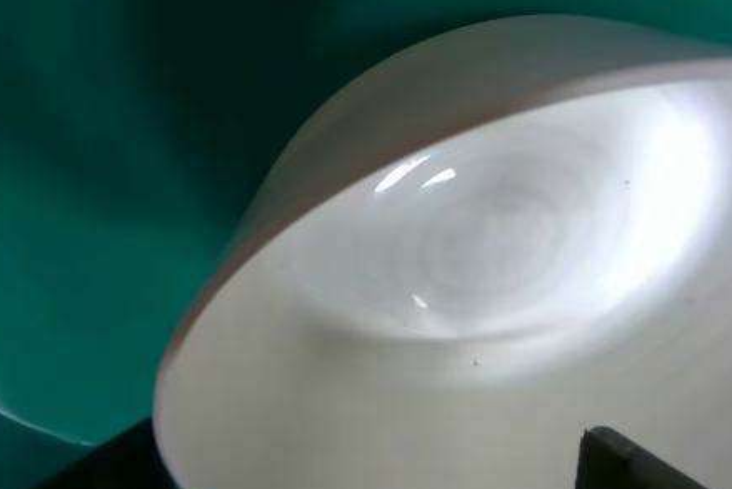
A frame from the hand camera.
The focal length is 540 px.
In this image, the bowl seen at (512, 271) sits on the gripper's right.
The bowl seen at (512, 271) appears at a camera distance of 4in.
